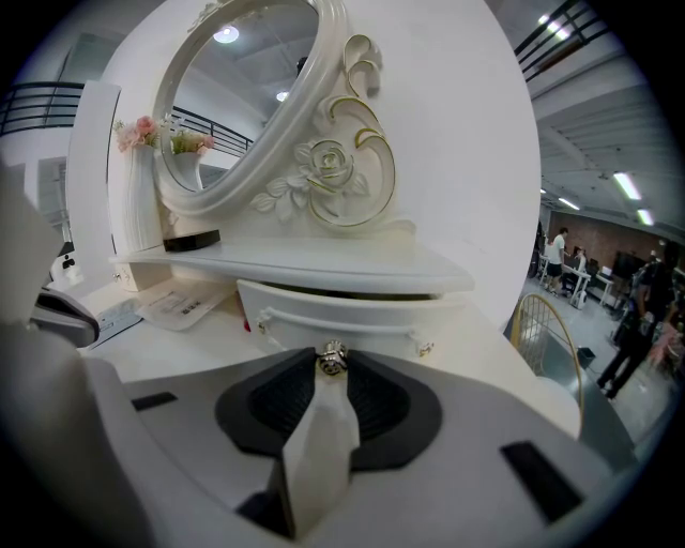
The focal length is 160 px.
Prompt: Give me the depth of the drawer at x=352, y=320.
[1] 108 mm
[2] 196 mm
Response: 1

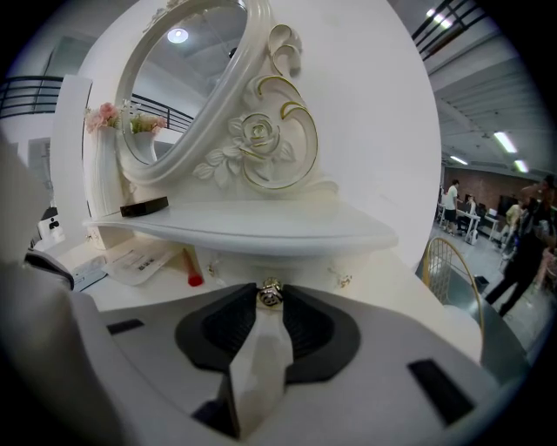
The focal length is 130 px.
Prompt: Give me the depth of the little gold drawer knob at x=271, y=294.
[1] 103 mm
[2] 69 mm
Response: 1

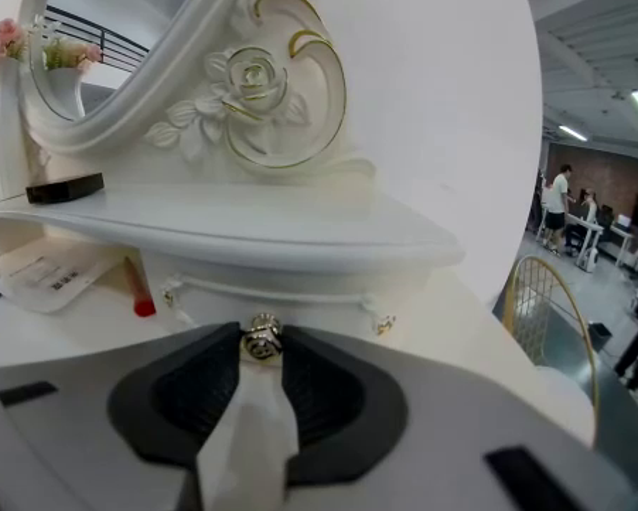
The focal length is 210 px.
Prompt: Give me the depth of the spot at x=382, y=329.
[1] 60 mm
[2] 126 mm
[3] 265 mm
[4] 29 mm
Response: 2

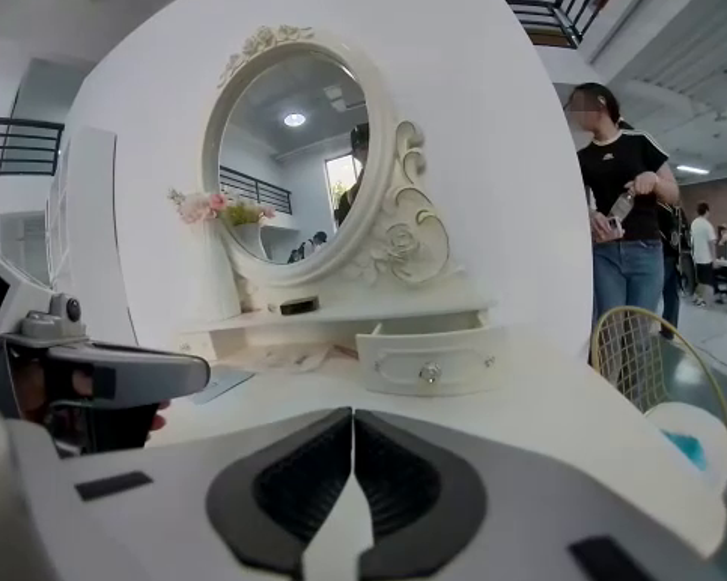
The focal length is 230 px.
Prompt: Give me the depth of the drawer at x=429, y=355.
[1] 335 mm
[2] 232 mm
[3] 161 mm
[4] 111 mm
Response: 2

